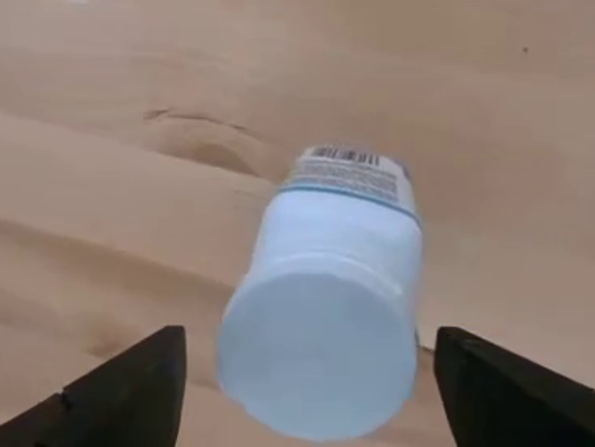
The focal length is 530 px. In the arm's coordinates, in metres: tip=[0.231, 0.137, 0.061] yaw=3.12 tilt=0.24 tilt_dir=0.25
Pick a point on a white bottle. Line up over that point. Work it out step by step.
White bottle: at (316, 338)
Going straight down, the gripper lands at: (318, 348)
Gap right in the image ≈ 0.001 m
Gap up in the image ≈ 0.008 m
Image right, in the arm's axes = (cos(yaw), sin(yaw)) = (cos(3.12), sin(3.12)) = (-1.000, 0.022)
Image up, in the arm's axes = (-sin(yaw), cos(yaw)) = (-0.022, -1.000)
Move = gap right × image right + gap up × image up = 0.001 × (-1.000, 0.022) + 0.008 × (-0.022, -1.000) = (-0.001, -0.008) m
Goal = tip + move = (0.231, 0.137) + (-0.001, -0.008) = (0.230, 0.129) m
Length of the move = √((-0.001)² + (-0.008)²) = 0.008 m
Lined up before moving (within 0.02 m)? 0.008 < 0.02, so yes
